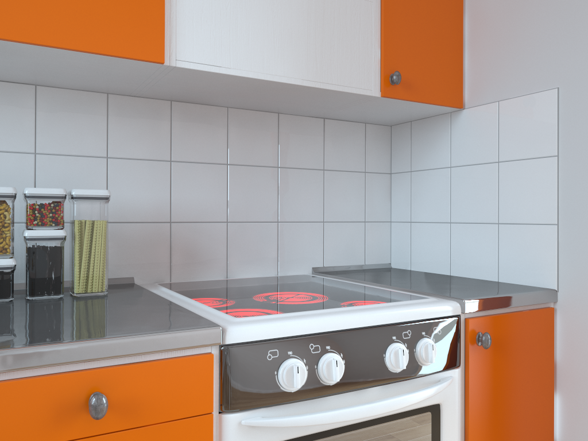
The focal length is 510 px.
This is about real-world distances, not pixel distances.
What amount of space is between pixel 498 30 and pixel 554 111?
0.34 metres

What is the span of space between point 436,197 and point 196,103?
873 mm

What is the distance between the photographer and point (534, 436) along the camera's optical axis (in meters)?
1.34

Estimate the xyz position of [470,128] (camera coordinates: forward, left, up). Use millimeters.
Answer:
(1638, -617, 278)

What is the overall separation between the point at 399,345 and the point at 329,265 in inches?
29.9

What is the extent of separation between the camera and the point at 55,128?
4.57 ft

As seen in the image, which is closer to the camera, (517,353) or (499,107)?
(517,353)

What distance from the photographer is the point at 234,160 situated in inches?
65.1

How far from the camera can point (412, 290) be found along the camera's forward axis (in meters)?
1.36

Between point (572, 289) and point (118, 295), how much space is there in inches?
46.4

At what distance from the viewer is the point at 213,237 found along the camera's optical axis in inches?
63.7

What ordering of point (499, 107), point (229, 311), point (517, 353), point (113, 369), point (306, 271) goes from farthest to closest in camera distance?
1. point (306, 271)
2. point (499, 107)
3. point (517, 353)
4. point (229, 311)
5. point (113, 369)

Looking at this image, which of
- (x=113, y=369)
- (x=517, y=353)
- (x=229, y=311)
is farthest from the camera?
(x=517, y=353)

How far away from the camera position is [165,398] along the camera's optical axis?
0.86 meters

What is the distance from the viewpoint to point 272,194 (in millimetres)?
1721

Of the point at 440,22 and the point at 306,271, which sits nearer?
the point at 440,22

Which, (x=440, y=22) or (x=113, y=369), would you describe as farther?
(x=440, y=22)

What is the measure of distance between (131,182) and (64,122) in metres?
0.25

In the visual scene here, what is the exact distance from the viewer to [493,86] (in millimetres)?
1568

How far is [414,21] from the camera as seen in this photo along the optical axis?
155 centimetres

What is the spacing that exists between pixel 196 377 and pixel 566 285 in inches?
40.8

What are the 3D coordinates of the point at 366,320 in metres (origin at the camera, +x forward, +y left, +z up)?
(1.07, -0.18, -0.22)

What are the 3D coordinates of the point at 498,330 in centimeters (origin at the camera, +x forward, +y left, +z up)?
(127, -55, -29)
